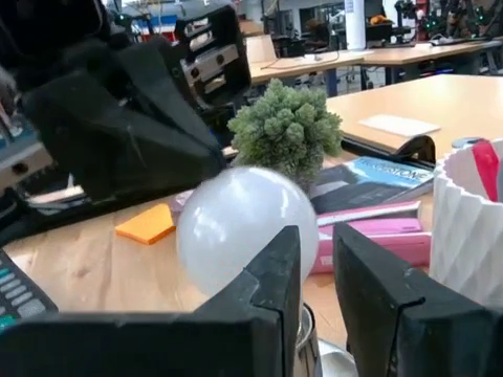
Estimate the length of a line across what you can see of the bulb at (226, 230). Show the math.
True size ≈ 5.6 cm
Opposite edges: (176, 238), (317, 217)
Size in the image = √((317 − 176)² + (238 − 217)²) = 143 px
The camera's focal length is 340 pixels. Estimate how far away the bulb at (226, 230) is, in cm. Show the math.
Depth = focal length × true size ÷ size in the image = 340 × 5.6 ÷ 143 = 13.3 cm
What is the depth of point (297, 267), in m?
0.087
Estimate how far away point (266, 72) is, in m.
2.023
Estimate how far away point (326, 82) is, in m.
3.597
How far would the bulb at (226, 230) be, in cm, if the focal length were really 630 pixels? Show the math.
Depth = focal length × true size ÷ size in the image = 630 × 5.6 ÷ 143 = 24.7 cm
